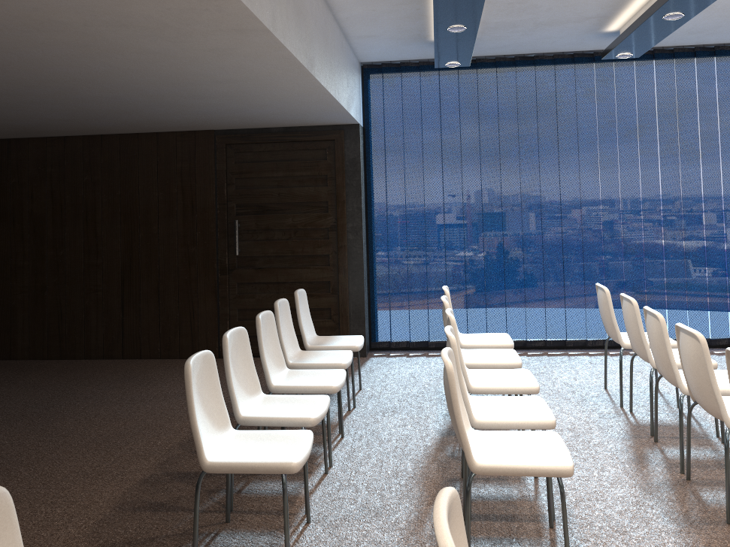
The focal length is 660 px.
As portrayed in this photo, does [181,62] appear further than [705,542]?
Yes

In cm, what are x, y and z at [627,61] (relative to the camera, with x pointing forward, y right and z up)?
(670, 277, 223)

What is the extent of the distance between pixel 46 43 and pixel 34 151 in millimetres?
4496

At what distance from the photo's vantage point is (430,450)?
14.6 ft

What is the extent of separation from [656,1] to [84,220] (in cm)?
604

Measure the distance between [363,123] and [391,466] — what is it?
13.4ft

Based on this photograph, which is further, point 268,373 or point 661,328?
point 268,373

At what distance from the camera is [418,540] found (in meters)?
3.31

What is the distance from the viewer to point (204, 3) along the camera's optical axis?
2674 mm

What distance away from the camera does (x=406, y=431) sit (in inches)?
189

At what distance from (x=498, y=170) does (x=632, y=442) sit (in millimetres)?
3333

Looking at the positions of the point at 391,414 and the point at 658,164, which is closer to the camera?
the point at 391,414

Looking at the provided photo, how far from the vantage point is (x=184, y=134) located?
7047 millimetres

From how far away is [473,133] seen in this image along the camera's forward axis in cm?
696

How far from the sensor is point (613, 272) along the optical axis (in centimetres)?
694

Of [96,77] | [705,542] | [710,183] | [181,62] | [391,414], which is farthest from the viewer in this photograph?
[710,183]

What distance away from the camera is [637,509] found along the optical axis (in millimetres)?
3546

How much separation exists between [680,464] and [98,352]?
583cm

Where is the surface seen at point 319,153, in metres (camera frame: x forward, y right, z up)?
(6.97, -0.49, 1.28)

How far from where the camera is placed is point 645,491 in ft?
12.3

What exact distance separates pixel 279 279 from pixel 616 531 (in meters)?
4.49

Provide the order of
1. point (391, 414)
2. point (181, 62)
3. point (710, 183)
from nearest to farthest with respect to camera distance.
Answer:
1. point (181, 62)
2. point (391, 414)
3. point (710, 183)

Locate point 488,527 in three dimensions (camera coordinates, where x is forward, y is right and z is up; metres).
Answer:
(3.41, 0.60, -1.22)
